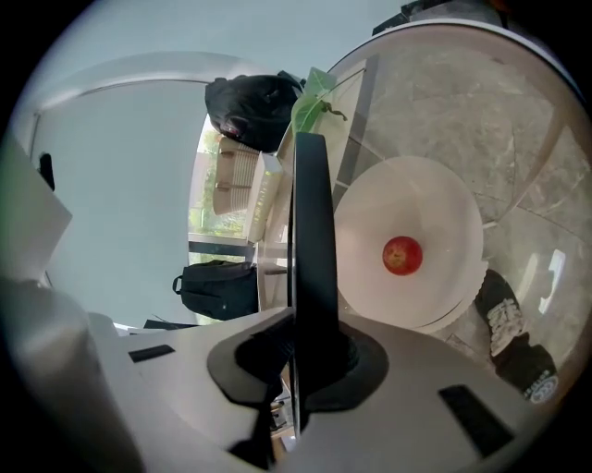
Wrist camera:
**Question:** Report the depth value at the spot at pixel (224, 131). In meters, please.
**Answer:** 0.467

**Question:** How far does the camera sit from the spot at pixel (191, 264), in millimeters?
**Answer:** 745

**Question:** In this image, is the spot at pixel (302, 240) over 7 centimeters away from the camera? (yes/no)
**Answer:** yes

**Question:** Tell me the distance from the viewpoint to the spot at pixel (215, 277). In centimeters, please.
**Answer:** 68.0

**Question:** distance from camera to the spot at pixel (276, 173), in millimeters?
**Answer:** 281

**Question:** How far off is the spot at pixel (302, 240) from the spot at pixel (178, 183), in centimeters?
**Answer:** 83.4

